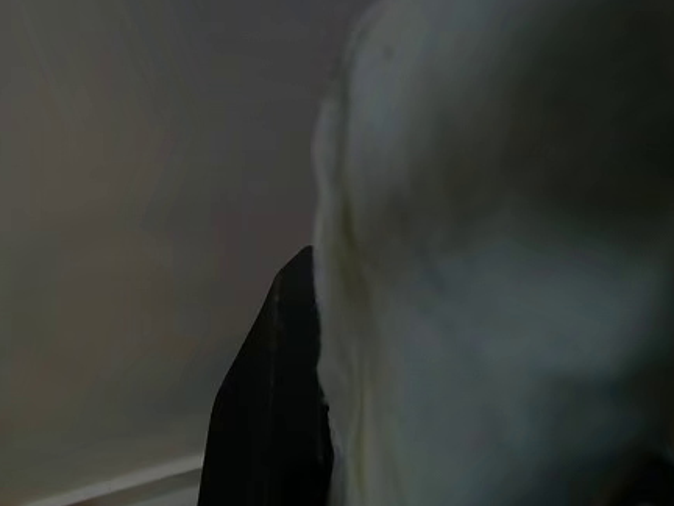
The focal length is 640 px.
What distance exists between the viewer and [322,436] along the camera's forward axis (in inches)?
2.93

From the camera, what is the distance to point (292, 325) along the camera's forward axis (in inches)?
2.99

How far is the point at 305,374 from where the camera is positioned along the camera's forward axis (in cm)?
7.4

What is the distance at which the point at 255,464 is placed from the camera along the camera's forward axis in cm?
7.0

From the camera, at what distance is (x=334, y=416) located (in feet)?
0.25

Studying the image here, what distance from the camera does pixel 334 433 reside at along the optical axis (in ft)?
0.25

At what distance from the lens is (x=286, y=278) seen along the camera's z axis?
0.08 m
